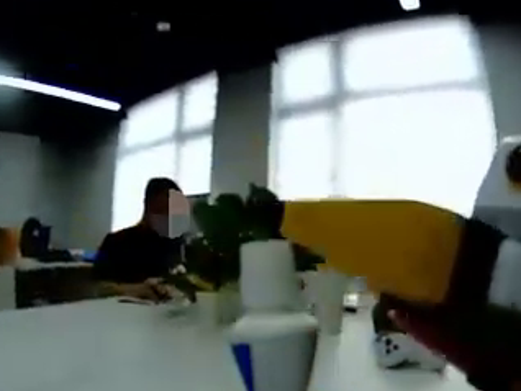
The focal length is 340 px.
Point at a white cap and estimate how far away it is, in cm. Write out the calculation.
Position in the image: (269, 287)
Edge pixels: (271, 241), (271, 310)
Size in the image = 310 − 241 = 69 px
Actual size ≈ 1.8 cm
Depth = focal length × actual size ÷ size in the image = 340 × 1.8 ÷ 69 = 8.9 cm
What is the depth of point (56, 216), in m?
4.342
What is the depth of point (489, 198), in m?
0.161
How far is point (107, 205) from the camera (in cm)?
399.7
